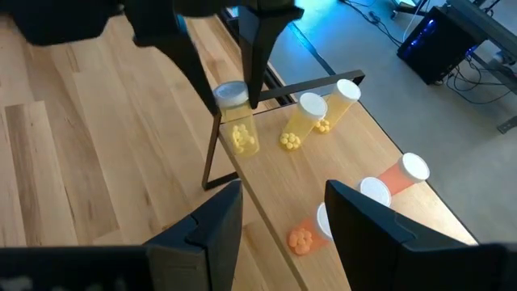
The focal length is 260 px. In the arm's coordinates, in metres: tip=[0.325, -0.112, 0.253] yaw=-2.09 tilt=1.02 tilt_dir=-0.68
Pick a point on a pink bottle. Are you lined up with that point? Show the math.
Pink bottle: pixel (408, 173)
Going straight down, the gripper lands at: (217, 286)
Offset right in the image ≈ 0.131 m
Offset up in the image ≈ 0.062 m
Image right, in the arm's axes = (cos(yaw), sin(yaw)) = (cos(-2.09), sin(-2.09)) = (-0.496, -0.868)
Image up, in the arm's axes = (-sin(yaw), cos(yaw)) = (0.868, -0.496)
Move = offset right × image right + offset up × image up = 0.131 × (-0.496, -0.868) + 0.062 × (0.868, -0.496) = (-0.011, -0.144) m
New position = tip + move = (0.325, -0.112) + (-0.011, -0.144) = (0.314, -0.256) m
Distance to move = √((-0.011)² + (-0.144)²) = 0.144 m
Lined up (within 0.02 m)? 0.144 ≥ 0.02, so no
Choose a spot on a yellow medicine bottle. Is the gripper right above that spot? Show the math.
Yellow medicine bottle: pixel (230, 93)
Going straight down, the gripper lands at: (217, 286)
Offset right in the image ≈ -0.027 m (measured in the arm's xy plane; from this camera angle, the point appears right of the landing spot)
Offset up in the image ≈ 0.091 m
Image right, in the arm's axes = (cos(yaw), sin(yaw)) = (cos(-2.09), sin(-2.09)) = (-0.496, -0.868)
Image up, in the arm's axes = (-sin(yaw), cos(yaw)) = (0.868, -0.496)
Move = offset right × image right + offset up × image up = -0.027 × (-0.496, -0.868) + 0.091 × (0.868, -0.496) = (0.092, -0.022) m
New position = tip + move = (0.325, -0.112) + (0.092, -0.022) = (0.417, -0.134) m
Distance to move = √(0.092² + (-0.022)²) = 0.095 m
Lined up (within 0.02 m)? 0.095 ≥ 0.02, so no
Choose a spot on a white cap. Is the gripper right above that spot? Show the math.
White cap: pixel (311, 102)
Going straight down, the gripper lands at: (217, 286)
Offset right in the image ≈ 0.046 m
Offset up in the image ≈ 0.117 m
Image right, in the arm's axes = (cos(yaw), sin(yaw)) = (cos(-2.09), sin(-2.09)) = (-0.496, -0.868)
Image up, in the arm's axes = (-sin(yaw), cos(yaw)) = (0.868, -0.496)
Move = offset right × image right + offset up × image up = 0.046 × (-0.496, -0.868) + 0.117 × (0.868, -0.496) = (0.079, -0.098) m
New position = tip + move = (0.325, -0.112) + (0.079, -0.098) = (0.404, -0.210) m
Distance to move = √(0.079² + (-0.098)²) = 0.126 m
Lined up (within 0.02 m)? 0.126 ≥ 0.02, so no
